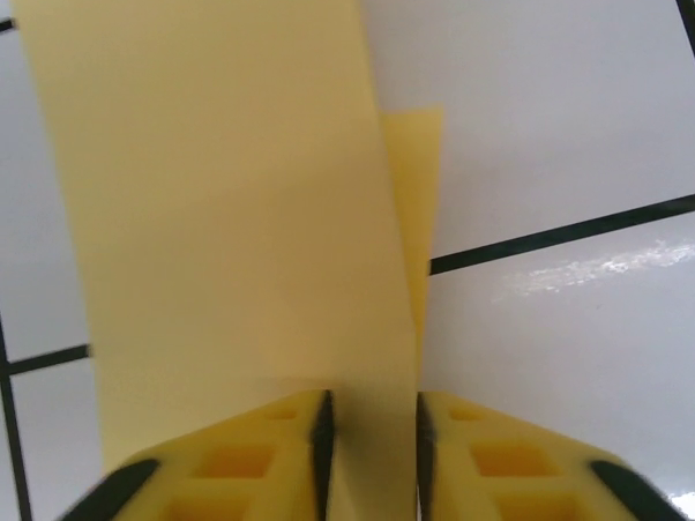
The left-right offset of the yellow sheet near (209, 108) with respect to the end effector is 4.4 centimeters left.
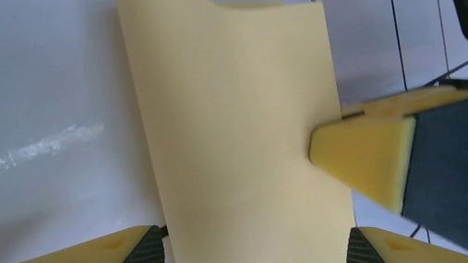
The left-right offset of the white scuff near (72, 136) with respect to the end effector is 5.5 centimeters left.
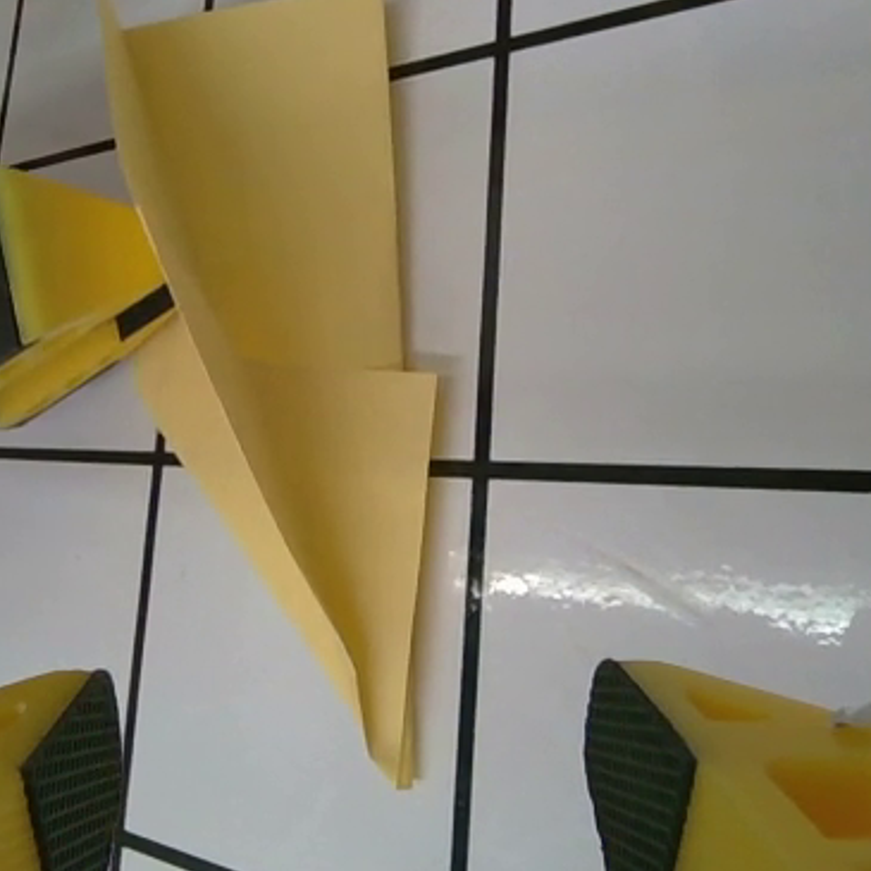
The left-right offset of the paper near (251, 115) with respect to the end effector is 2.5 centimeters left.
